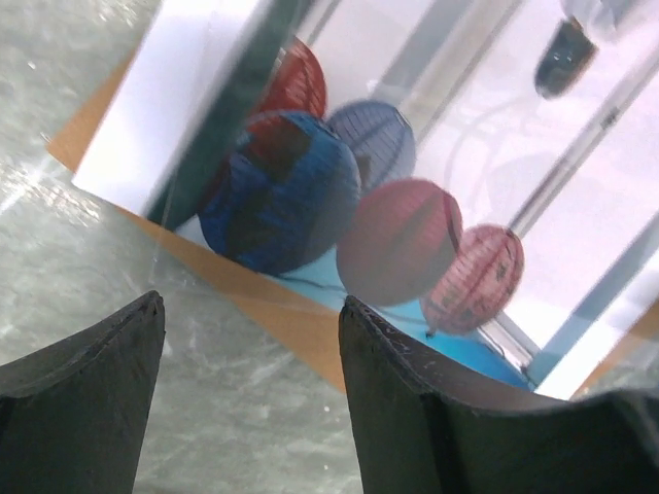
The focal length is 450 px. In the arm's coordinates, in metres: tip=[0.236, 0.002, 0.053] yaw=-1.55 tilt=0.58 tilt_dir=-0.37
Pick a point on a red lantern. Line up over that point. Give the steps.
Red lantern: at (400, 244)
Where the gripper would land: (231, 256)
Error right in the picture ≈ 0.077 m
Error up in the picture ≈ 0.000 m
Picture right, in the arm's axes = (cos(yaw), sin(yaw)) = (cos(-1.55), sin(-1.55)) = (0.021, -1.000)
Picture up, in the arm's axes = (-sin(yaw), cos(yaw)) = (1.000, 0.021)
Move = error right · picture right + error up · picture up = 0.077 · (0.021, -1.000) + 0.000 · (1.000, 0.021) = (0.002, -0.077) m
Goal = tip + move = (0.236, 0.002) + (0.002, -0.077) = (0.238, -0.075) m
Length of the move = √(0.002² + (-0.077)²) = 0.077 m
Lined up already (within 0.02 m)? 0.077 ≥ 0.02, so no
